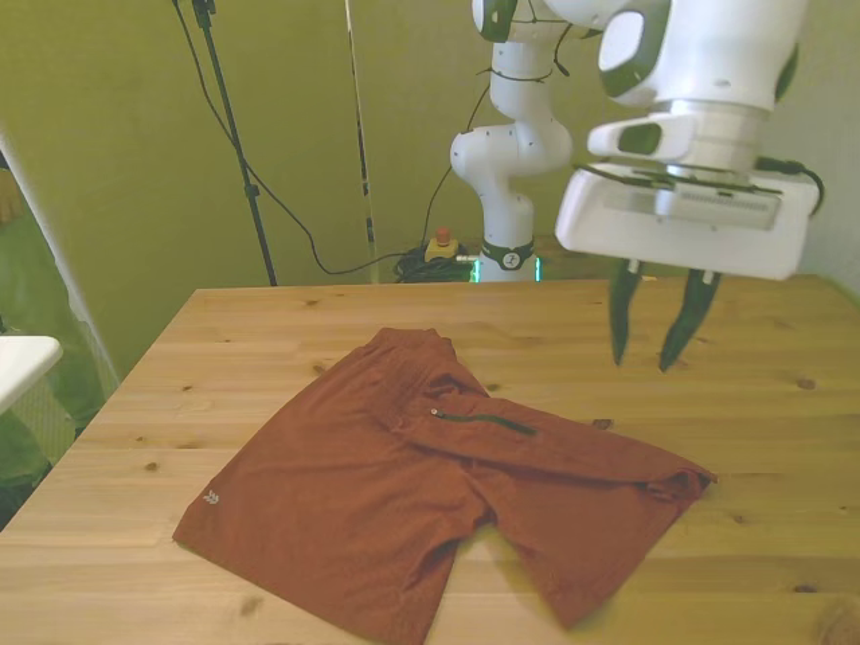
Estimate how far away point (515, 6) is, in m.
0.745
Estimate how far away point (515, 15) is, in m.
0.754
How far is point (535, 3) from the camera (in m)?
0.737
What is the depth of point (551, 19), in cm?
76.0
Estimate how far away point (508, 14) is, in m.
0.747
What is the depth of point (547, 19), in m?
0.760
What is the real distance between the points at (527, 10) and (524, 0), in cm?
1.3
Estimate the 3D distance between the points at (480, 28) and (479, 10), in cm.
2.8
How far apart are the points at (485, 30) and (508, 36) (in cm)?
3.6
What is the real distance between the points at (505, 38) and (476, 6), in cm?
6.2
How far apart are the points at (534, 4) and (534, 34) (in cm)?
4.7
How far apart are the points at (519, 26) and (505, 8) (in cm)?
3.5
